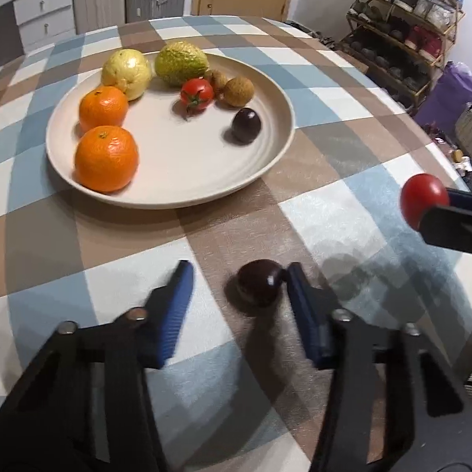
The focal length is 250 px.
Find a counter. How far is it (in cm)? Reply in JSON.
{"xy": [345, 209], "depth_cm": 19.7}
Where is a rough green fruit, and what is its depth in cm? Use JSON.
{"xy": [182, 63], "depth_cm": 21.6}
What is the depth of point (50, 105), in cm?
21.9
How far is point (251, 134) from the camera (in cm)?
20.6
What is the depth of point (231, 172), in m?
0.192
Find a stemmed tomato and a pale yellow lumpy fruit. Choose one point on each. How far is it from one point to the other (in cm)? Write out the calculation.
Stemmed tomato: pixel (198, 93), depth ≈ 20.6 cm
Pale yellow lumpy fruit: pixel (127, 69), depth ≈ 19.0 cm
Difference across the image ≈ 7.4 cm
Depth difference = 20.6 − 19.0 = 1.6 cm
Total distance = √(difference across the image² + depth difference²) = √(7.4² + 1.6²) = 7.6 cm
